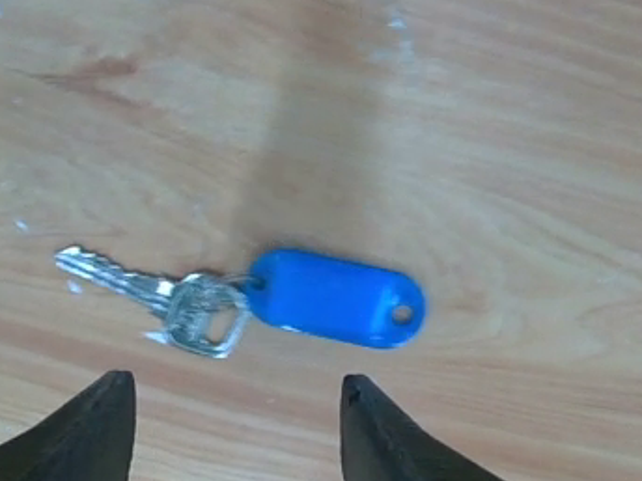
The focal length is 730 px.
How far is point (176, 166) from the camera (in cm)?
18.1
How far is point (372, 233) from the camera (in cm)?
18.7
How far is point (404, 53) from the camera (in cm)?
16.7
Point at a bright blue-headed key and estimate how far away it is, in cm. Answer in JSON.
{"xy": [299, 291], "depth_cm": 19.1}
